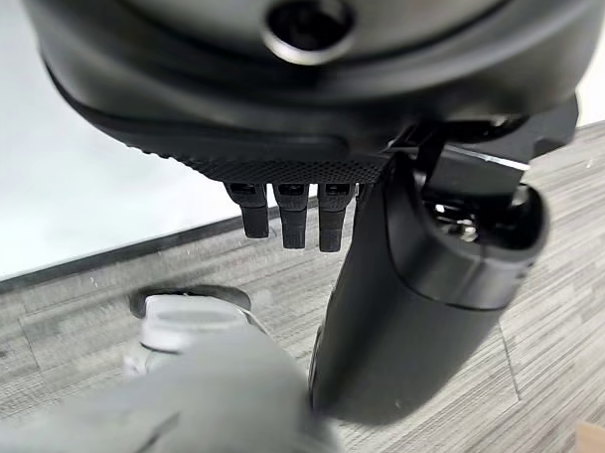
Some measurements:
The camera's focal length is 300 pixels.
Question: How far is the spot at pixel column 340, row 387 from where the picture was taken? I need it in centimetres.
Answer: 8.1 centimetres.

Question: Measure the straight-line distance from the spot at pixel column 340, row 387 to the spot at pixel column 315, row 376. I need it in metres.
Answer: Best guess: 0.014 metres.

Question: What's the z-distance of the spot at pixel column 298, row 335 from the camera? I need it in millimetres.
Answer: Roughly 623 millimetres from the viewpoint.

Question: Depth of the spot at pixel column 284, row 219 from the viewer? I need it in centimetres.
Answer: 17.1 centimetres, roughly.

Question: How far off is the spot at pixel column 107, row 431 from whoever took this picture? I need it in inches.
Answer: Looks like 6.1 inches.

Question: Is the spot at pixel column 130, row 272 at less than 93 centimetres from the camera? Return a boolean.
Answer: true

